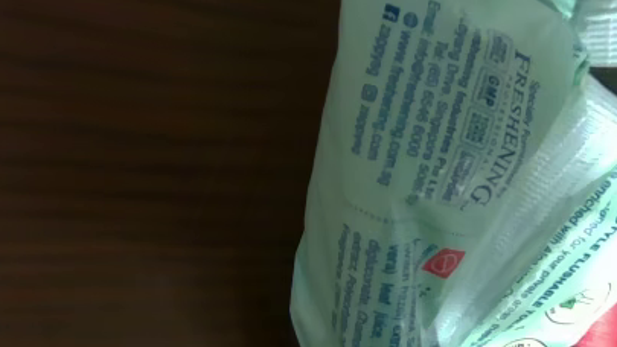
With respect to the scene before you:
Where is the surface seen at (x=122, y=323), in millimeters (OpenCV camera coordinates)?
(-32, 26, 89)

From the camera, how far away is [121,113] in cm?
8.3

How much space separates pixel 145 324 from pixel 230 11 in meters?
0.056

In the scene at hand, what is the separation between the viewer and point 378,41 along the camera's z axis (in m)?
0.066

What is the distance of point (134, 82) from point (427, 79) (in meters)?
0.046

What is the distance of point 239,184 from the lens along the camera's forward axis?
0.091 m

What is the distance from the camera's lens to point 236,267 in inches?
3.66

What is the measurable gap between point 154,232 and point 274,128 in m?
0.027

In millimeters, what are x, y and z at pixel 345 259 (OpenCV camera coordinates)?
(5, 12, 70)

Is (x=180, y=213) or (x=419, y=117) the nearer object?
(x=419, y=117)

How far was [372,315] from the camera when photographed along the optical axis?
68mm

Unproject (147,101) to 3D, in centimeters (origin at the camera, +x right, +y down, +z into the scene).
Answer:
(-2.5, -1.1, 8.4)

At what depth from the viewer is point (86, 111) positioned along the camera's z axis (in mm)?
82

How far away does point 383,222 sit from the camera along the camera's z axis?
68mm

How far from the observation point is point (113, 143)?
84 millimetres

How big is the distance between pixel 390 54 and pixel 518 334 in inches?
2.42

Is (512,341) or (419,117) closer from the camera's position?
(419,117)

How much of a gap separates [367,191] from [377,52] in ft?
0.061

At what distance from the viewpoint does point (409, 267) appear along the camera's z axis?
69 millimetres

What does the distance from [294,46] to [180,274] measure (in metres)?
0.045
